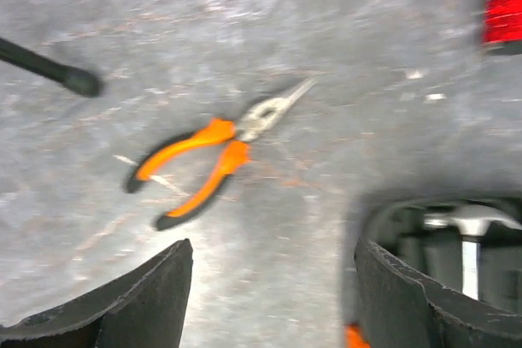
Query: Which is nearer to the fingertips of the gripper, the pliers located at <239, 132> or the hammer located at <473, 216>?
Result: The pliers.
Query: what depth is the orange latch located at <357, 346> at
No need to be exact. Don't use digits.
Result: Two hundred ninety-six millimetres.
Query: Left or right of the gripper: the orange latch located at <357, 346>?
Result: Right.
